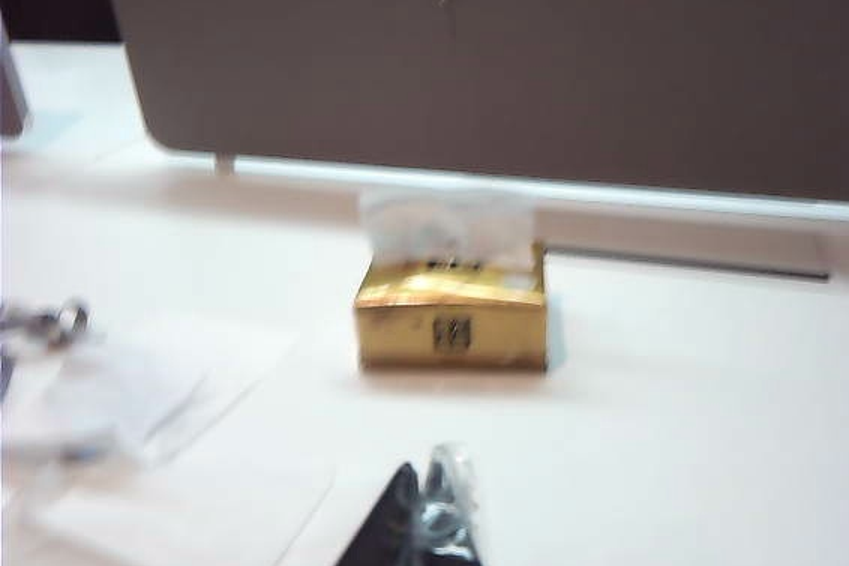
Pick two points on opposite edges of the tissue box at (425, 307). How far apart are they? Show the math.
Real size: about 12.9 cm
Endpoints: (354, 307), (545, 307)
Size in pixels = 545 - 354 = 191 px
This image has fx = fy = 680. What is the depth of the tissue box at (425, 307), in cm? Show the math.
Distance = focal length * real size / size in pixels = 680 * 12.9 / 191 = 45.9 cm
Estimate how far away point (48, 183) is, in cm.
84.3
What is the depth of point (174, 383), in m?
0.478
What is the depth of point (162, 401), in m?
0.457
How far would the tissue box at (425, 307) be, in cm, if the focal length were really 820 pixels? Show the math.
Distance = focal length * real size / size in pixels = 820 * 12.9 / 191 = 55.4 cm
